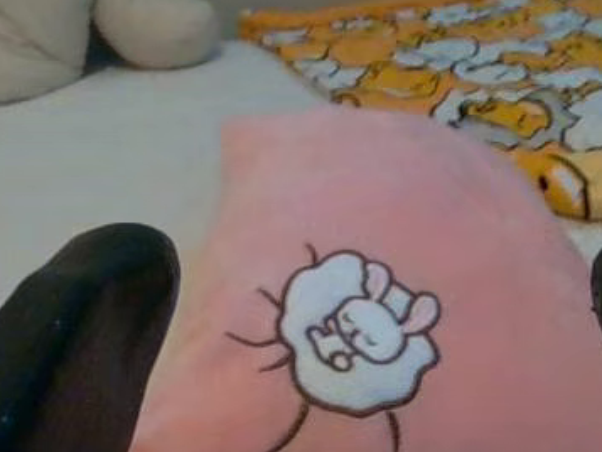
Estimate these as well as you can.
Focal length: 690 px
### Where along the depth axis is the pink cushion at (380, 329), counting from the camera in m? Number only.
0.290

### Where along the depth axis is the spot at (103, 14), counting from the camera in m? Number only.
1.122

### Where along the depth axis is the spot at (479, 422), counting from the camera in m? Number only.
0.268

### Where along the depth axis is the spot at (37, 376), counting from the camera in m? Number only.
0.066

